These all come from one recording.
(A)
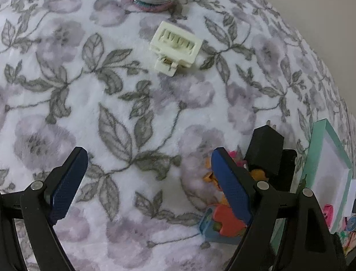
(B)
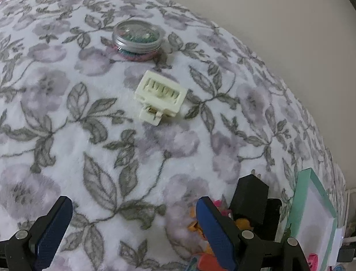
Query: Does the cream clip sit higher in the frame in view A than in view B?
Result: yes
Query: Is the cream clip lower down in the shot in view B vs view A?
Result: yes
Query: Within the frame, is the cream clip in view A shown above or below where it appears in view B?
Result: above
